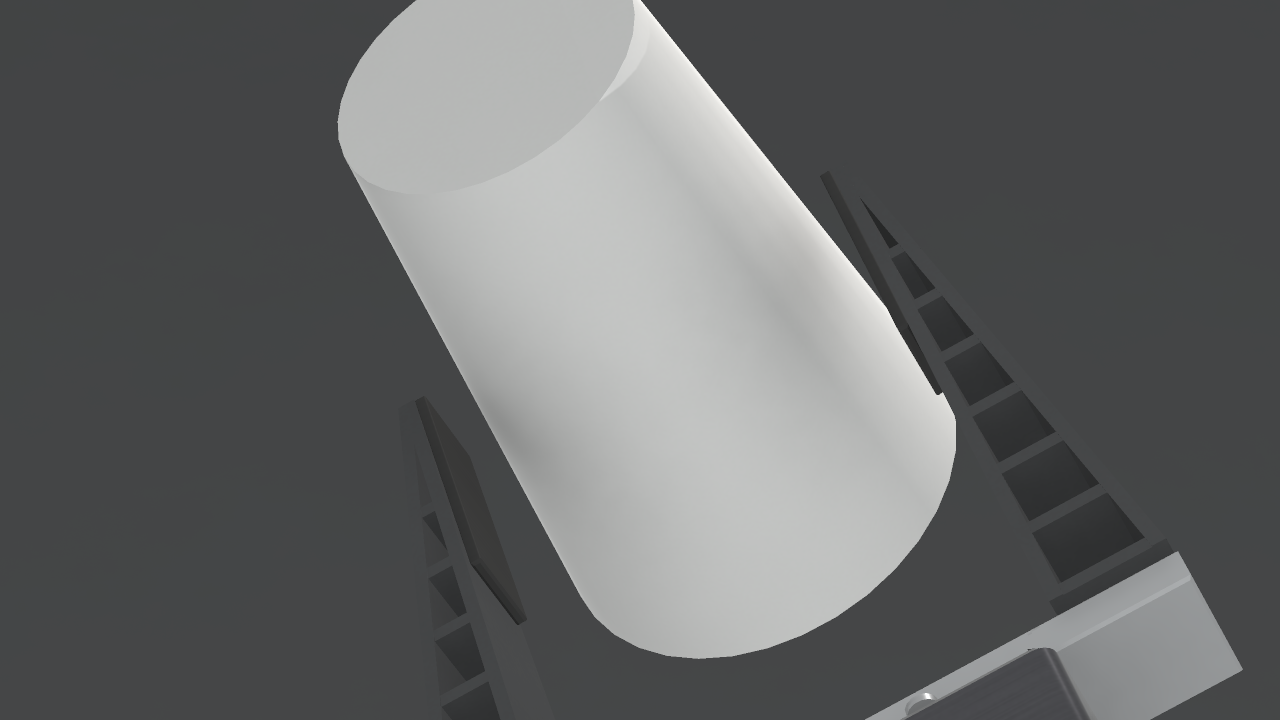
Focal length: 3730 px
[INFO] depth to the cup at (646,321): 60.2 cm.
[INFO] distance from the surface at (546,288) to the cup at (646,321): 1.8 cm.
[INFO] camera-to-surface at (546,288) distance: 59.5 cm.
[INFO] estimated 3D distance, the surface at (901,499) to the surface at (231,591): 141.8 cm.
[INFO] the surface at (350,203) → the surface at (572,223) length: 174.0 cm.
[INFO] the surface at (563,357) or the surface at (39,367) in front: The surface at (563,357).
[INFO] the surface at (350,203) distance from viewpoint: 231.8 cm.
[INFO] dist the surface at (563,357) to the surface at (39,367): 161.9 cm.
